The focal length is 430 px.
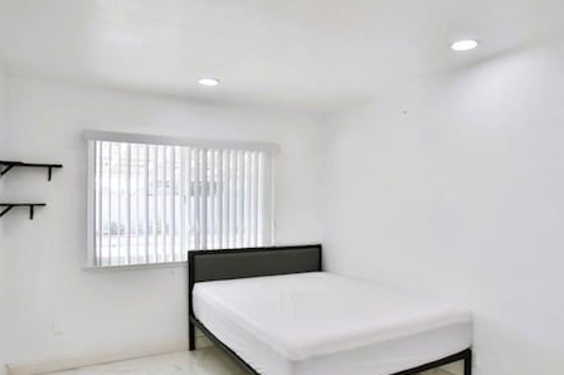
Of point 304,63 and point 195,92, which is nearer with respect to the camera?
point 304,63

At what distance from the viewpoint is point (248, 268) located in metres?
4.36

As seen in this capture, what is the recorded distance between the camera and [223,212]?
4.38 m

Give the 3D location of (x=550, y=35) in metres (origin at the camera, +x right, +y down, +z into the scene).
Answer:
(1.63, -0.92, 2.56)

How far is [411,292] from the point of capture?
352cm

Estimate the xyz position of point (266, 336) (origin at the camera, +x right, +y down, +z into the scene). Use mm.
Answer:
(-90, 885, 2526)

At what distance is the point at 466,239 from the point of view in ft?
10.2

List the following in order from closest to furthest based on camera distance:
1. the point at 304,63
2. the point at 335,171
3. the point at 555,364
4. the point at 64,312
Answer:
the point at 555,364 → the point at 304,63 → the point at 64,312 → the point at 335,171

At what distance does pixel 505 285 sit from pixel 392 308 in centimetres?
78

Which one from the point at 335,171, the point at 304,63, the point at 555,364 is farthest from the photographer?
the point at 335,171

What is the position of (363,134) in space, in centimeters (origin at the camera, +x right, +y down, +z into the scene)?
(82, -53, 430)

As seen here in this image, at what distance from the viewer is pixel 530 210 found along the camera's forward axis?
8.73 ft

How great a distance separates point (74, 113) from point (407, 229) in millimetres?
3027

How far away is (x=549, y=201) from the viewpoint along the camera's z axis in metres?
2.55

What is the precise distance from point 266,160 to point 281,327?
7.69 feet

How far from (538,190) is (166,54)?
261 cm

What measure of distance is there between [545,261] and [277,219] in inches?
107

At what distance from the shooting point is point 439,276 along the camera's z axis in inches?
130

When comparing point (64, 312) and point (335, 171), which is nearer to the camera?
point (64, 312)

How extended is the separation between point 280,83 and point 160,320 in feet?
8.01

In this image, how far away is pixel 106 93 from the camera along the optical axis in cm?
402

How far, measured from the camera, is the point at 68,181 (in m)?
3.86

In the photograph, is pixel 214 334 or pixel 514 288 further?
pixel 214 334
